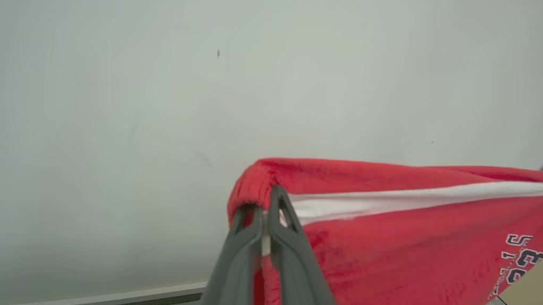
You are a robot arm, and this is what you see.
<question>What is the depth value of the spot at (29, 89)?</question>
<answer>22.0 cm</answer>
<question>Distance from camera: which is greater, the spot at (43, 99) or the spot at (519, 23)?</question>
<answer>the spot at (519, 23)</answer>
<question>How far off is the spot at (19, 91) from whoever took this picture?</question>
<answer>21.8 cm</answer>
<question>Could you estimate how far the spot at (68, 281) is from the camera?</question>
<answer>37.2 cm</answer>
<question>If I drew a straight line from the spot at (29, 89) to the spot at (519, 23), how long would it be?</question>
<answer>65.4 cm</answer>
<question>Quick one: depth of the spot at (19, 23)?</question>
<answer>19.2 cm</answer>
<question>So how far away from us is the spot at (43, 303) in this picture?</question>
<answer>35.6 cm</answer>
